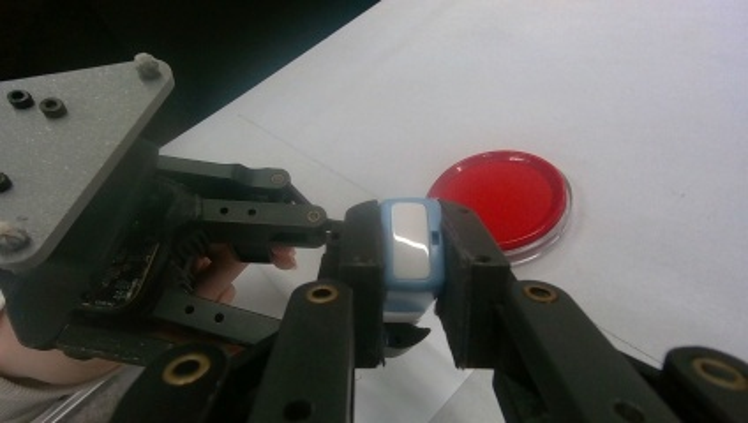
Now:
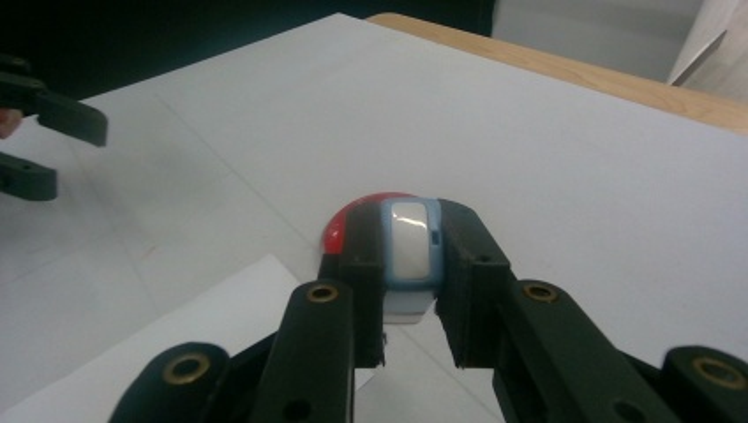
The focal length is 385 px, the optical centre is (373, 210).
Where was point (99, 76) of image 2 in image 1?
[189, 111]
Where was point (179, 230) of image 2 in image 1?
hidden
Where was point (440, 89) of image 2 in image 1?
[512, 42]
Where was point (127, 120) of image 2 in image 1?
[222, 142]
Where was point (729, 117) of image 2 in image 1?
out of view
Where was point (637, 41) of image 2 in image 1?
out of view
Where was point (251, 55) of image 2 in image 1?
[315, 58]
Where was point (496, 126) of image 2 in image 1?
[585, 63]
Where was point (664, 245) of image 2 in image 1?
out of view
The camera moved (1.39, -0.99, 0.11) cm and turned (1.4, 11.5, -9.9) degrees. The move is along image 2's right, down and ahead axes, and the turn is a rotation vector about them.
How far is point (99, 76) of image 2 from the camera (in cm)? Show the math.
In image 1: (189, 111)
Lens distortion: small
Without the rotation = (189, 111) rotated by (-1.4, -11.5, 9.9) degrees = (107, 69)
Parallax in x = 107 - 99 = 8 px, too small to triangulate
Depth by eye ≈ 54.5 cm
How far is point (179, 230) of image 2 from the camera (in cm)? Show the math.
In image 1: hidden, so can't triangulate
Depth by eye ≈ 26.1 cm
